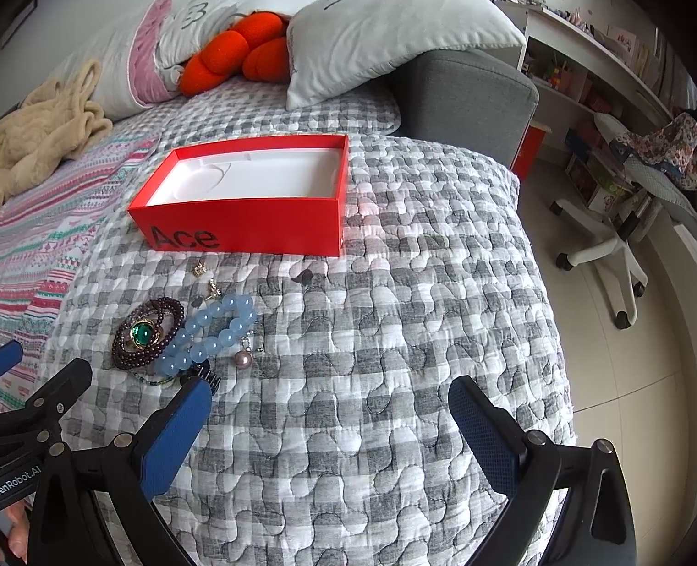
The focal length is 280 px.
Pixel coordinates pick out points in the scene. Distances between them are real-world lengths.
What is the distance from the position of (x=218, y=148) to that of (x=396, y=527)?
1.097 feet

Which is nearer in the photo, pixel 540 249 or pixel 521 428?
pixel 521 428

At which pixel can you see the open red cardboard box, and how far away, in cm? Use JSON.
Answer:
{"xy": [250, 204], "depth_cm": 17.8}

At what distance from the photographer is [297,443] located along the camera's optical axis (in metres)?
0.142

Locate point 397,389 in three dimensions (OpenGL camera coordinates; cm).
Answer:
(3.1, -6.6, -16.5)

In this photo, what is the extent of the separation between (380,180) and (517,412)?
0.806 ft

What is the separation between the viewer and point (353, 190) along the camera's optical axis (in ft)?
0.889

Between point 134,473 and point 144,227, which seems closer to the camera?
point 134,473

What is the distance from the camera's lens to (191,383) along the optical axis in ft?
0.297

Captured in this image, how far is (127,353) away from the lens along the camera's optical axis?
0.487ft

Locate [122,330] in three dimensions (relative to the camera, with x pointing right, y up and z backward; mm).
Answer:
(-177, -35, -167)

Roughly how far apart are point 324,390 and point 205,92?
2.662 feet

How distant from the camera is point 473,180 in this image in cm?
29.2

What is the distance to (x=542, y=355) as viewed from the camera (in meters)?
0.179

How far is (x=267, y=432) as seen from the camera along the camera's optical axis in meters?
0.145

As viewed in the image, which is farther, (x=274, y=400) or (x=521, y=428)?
(x=274, y=400)

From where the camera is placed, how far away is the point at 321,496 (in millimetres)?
124

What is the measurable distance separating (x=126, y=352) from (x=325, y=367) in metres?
0.145
